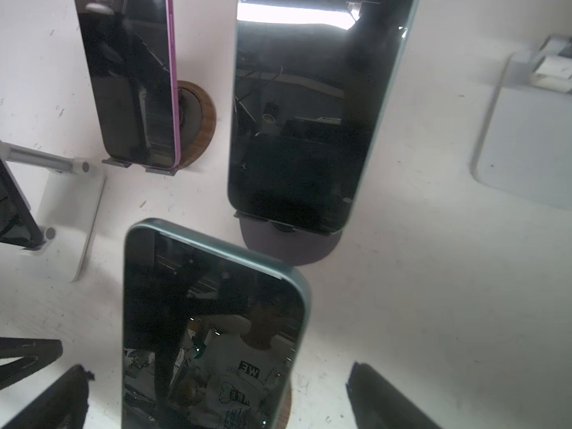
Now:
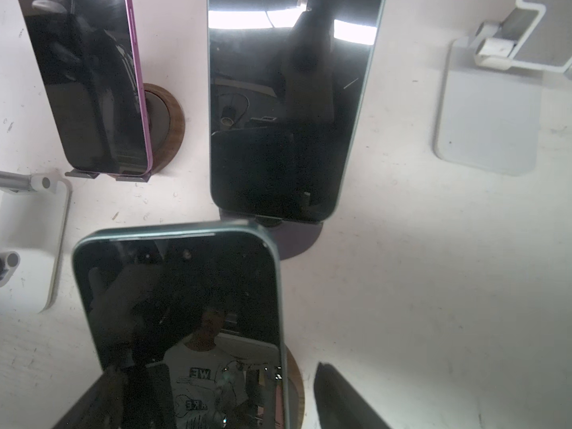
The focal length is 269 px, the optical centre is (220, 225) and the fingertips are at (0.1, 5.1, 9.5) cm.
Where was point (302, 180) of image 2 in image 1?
[317, 193]
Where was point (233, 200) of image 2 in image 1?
[249, 206]
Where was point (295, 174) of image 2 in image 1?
[310, 187]
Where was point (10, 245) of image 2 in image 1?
[50, 220]
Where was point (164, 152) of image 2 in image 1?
[193, 148]
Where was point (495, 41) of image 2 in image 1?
[557, 59]
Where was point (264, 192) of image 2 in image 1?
[280, 202]
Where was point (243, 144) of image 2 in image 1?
[263, 152]
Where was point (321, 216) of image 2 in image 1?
[332, 229]
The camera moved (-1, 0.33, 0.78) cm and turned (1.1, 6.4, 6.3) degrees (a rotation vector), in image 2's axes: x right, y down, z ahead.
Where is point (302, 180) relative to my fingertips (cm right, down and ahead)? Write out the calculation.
Match in image 1: (317, 193)
Lens distortion: small
Without the rotation = (317, 193) rotated by (-1.1, -6.4, -6.3) degrees = (280, 191)
Disparity in x = 280 - 302 = -22 px
Pixels from centre = 280 - 220 = 60 px
Depth = (focal length * move right - pixels from centre * move ahead) / disparity = (269 * (-1) - 60 * 0.78) / (-22) = (-269 - 46.8) / (-22) = -315.8 / (-22) = 14.4 cm
Right of the camera = (x - centre x) * depth / focal length = (302 - 220) * 14.4 / 269 = 4.4 cm
Down from the camera = (y - centre y) * depth / focal length = (180 - 225) * 14.4 / 269 = -2.4 cm
From the fingertips = (right, down, depth) - fingertips = (4.4, -2.4, 14.4) - (0.1, 5.1, 9.5) = (4.3, -7.5, 4.9) cm
Would the fingertips close on that exact spot? no
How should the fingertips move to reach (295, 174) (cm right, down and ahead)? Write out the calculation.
Match in image 1: (310, 187)
Lens distortion: small
Without the rotation = (310, 187) rotated by (-1.1, -6.4, -6.3) degrees = (273, 186)
Disparity in x = 273 - 295 = -22 px
Pixels from centre = 273 - 220 = 53 px
Depth = (focal length * move right - pixels from centre * move ahead) / disparity = (269 * (-1) - 53 * 0.78) / (-22) = (-269 - 41.34) / (-22) = -310.34 / (-22) = 14.1 cm
Right of the camera ≈ 4.0 cm
Down from the camera ≈ -2.5 cm
From the fingertips = (right, down, depth) - fingertips = (4.0, -2.5, 14.1) - (0.1, 5.1, 9.5) = (3.9, -7.6, 4.6) cm
Would the fingertips close on that exact spot? no
